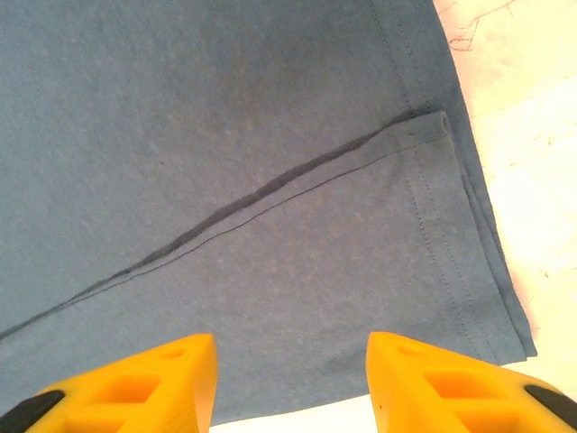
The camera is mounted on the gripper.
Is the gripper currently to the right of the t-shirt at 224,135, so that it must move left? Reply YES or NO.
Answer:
YES
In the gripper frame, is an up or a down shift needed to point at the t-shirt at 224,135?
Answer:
up
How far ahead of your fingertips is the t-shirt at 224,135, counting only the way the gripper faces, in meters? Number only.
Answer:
0.082
